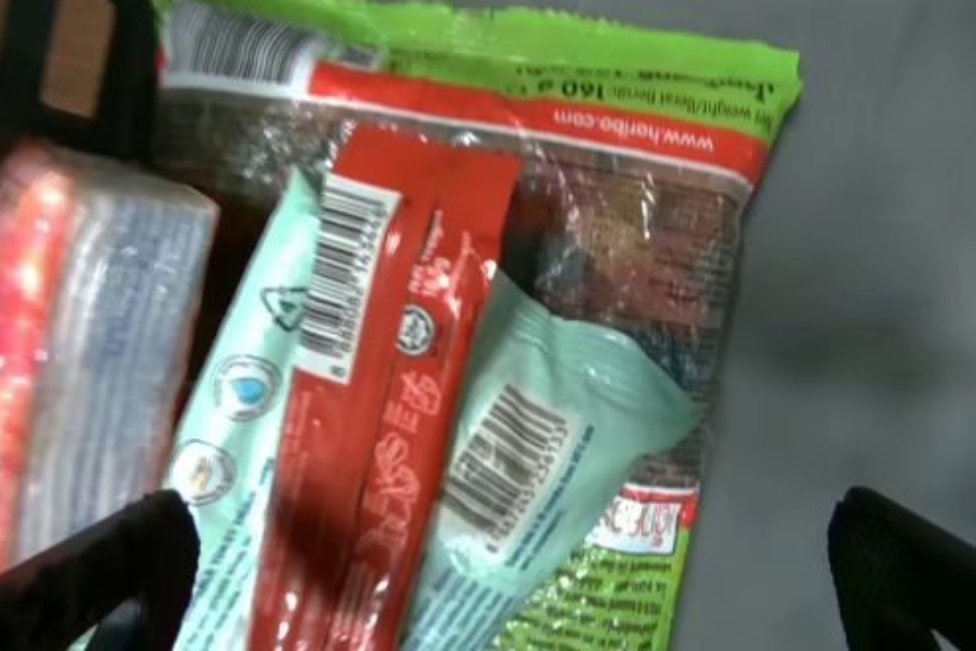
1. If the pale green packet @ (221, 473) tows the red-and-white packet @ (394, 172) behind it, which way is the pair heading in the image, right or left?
left
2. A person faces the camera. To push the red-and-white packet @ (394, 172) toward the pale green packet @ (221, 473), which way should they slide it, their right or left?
right
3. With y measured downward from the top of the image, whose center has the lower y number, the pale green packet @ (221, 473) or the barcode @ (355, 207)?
the barcode
